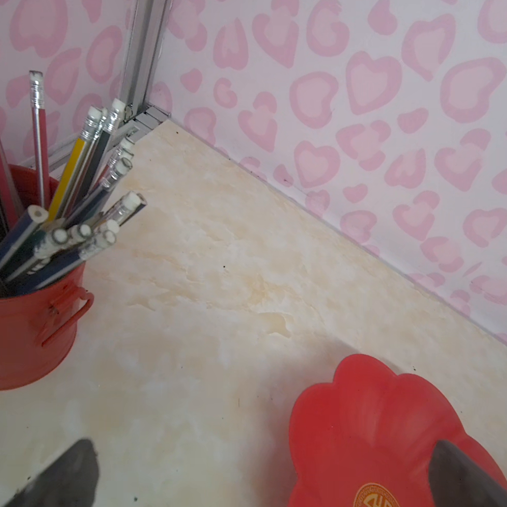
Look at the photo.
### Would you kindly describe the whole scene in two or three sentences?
A pale, marbled tabletop holds a small red bucket packed with pencils on the left and a red, petal-edged dish at the lower right. Behind them is a light pink wall covering with a heart pattern, and a metal-looking strip runs up the corner. Two dark, blurry gripper tips show at the bottom edges.

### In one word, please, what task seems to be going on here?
Tidying

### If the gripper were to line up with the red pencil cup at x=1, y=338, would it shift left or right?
Left

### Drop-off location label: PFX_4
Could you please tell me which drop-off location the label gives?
PFX_4

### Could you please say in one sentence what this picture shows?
A red bucket full of pencils and a red flower-shaped dish sit on a pale marbled surface beside a wall with pink hearts.

